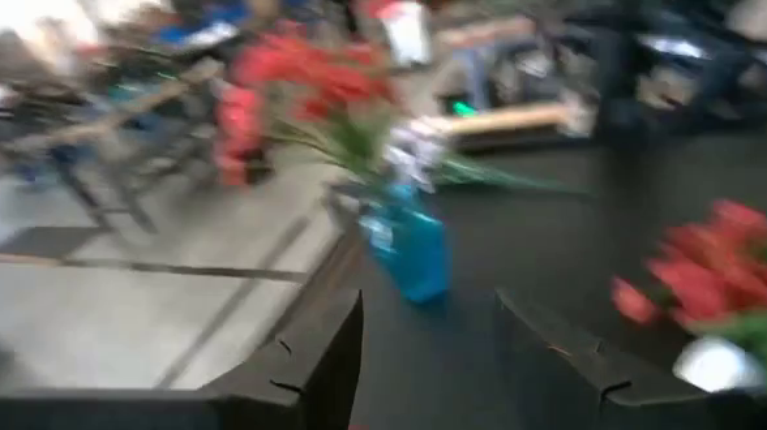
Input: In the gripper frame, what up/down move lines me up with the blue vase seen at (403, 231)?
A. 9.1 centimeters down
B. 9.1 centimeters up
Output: A.
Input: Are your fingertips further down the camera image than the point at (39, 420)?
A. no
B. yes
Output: A.
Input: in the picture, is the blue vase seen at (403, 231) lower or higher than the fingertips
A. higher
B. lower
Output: A.
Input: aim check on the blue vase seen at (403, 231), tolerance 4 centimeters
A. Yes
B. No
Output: B.
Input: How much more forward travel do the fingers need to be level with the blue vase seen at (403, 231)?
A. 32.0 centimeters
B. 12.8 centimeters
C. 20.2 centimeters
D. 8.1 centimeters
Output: A.
